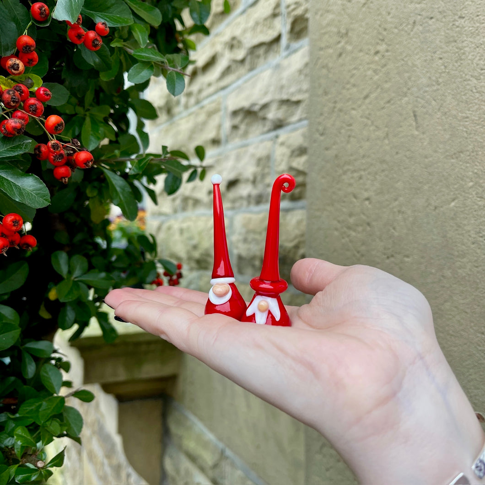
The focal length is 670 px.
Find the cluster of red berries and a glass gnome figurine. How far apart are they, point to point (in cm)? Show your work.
Cluster of red berries: at (64, 157), depth ≈ 30.8 cm
Glass gnome figurine: at (269, 272), depth ≈ 33.4 cm
Gap in the image plane ≈ 10.9 cm
Depth gap = 33.4 − 30.8 = 2.6 cm
Distance = √(gap in the image plane² + depth gap²) = √(10.9² + 2.6²) = 11.2 cm
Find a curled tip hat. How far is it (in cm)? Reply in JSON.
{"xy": [272, 242], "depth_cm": 33.2}
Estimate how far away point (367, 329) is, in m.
0.301
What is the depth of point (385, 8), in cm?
38.2
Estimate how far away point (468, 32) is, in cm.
33.2
